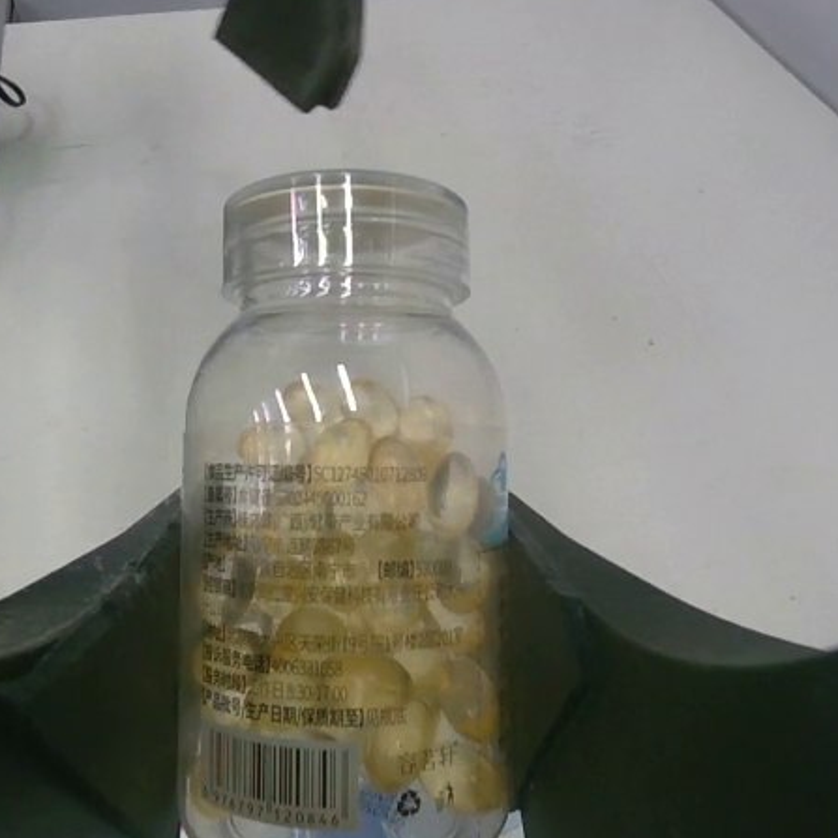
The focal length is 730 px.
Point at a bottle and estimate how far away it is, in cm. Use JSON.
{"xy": [347, 473], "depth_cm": 9.3}
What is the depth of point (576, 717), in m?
0.08
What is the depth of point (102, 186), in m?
0.53
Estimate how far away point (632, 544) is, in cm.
37.6
